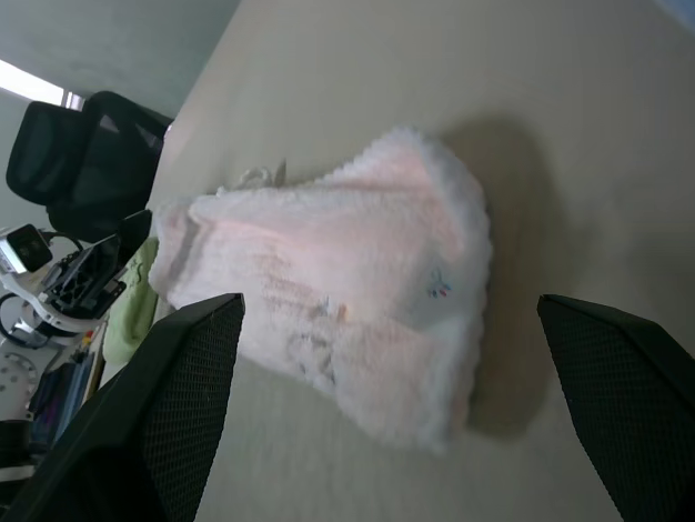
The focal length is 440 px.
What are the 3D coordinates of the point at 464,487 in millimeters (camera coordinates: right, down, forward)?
(35, 68, 130)

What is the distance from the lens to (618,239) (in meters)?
0.118

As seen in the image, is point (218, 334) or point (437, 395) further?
point (437, 395)

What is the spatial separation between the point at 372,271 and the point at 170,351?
109 millimetres

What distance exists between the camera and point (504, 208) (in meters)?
0.146

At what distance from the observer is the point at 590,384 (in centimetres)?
8.3

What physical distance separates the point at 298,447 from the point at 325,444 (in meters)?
0.022

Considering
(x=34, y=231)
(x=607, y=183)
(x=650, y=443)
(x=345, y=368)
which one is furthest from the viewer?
(x=34, y=231)

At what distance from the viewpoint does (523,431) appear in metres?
0.121

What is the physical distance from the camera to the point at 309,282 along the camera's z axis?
21.2 centimetres

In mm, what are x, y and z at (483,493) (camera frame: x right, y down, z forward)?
(39, 67, 125)

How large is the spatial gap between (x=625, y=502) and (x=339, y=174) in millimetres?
160

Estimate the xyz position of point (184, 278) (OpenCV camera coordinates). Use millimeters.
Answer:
(-135, 14, 363)

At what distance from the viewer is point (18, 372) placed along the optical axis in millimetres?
397

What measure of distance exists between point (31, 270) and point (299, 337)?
1.032 ft

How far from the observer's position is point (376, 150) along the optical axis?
18.2 cm

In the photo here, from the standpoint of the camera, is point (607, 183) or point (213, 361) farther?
point (607, 183)

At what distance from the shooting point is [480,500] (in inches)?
4.93

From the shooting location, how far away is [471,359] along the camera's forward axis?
0.134 meters

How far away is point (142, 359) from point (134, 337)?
19.92 inches

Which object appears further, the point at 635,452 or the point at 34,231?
the point at 34,231

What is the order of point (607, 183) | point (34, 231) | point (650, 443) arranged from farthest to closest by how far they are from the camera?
point (34, 231) → point (607, 183) → point (650, 443)

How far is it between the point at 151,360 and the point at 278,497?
0.169 metres
